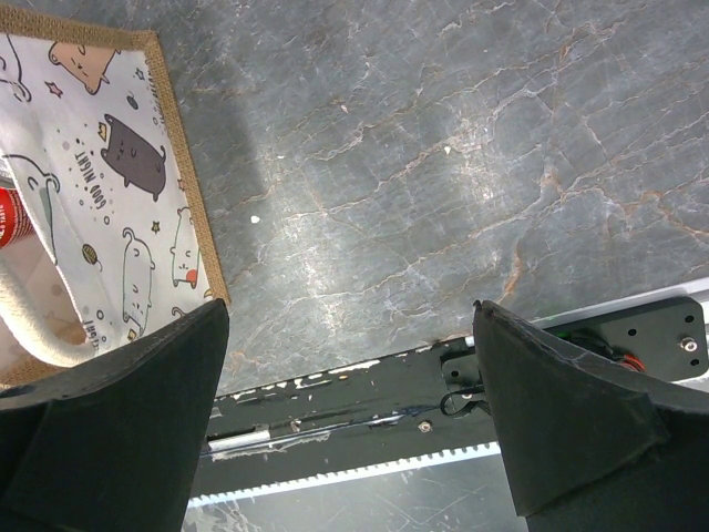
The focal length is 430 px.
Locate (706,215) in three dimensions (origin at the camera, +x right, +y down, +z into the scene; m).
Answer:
(0.251, -0.037, 0.305)

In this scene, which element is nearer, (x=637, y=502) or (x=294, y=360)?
(x=637, y=502)

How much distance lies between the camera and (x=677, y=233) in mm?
312

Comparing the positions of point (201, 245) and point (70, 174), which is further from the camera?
point (201, 245)

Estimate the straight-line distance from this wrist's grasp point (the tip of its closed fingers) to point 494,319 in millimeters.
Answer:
48

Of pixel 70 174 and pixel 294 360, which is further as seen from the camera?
pixel 294 360

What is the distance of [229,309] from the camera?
1.252ft

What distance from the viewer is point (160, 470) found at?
9.8 centimetres

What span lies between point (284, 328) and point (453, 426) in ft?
0.586

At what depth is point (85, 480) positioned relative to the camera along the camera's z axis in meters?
0.072

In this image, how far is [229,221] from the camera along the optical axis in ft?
1.150

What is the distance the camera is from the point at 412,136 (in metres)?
0.309

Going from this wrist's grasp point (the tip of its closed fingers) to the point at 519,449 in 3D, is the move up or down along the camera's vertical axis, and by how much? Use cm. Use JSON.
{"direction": "down", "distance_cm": 3.0}

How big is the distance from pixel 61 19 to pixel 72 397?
0.827ft

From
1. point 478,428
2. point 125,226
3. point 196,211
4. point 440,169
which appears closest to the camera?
point 125,226

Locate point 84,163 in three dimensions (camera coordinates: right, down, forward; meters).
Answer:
(-0.149, -0.058, 0.237)

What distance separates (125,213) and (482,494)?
1.321ft

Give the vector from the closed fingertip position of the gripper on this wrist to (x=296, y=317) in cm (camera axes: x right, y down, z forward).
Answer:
(-4.9, 2.7, 22.7)

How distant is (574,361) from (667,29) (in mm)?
286

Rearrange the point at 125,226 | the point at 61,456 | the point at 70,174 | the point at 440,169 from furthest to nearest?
the point at 440,169 > the point at 125,226 > the point at 70,174 > the point at 61,456

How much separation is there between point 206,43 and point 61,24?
9.3cm

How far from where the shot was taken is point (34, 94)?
0.211 meters

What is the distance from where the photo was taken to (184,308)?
0.308 metres

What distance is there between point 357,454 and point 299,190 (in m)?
0.262

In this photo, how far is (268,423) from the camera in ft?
1.392

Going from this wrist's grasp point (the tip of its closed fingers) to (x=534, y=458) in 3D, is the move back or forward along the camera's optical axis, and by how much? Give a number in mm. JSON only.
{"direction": "back", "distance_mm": 49}

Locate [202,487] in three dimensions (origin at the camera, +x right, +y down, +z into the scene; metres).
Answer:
(-0.165, 0.239, 0.466)
